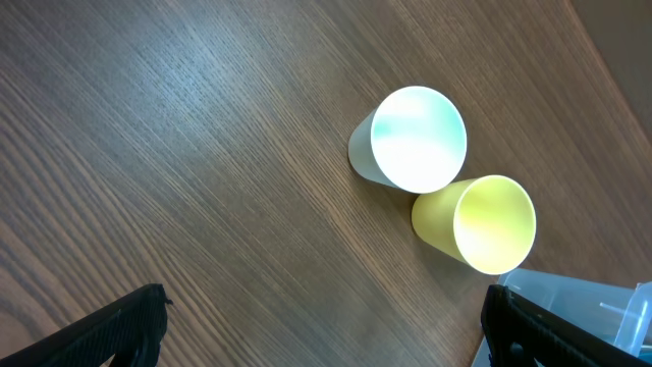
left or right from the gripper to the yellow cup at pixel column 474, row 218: Right
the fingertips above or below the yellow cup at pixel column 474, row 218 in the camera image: Below
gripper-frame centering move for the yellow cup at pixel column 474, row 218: Right: 13.9 centimeters, down: 9.4 centimeters
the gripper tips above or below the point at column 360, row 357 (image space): Above
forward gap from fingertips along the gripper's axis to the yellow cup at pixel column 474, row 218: 19.4 centimeters
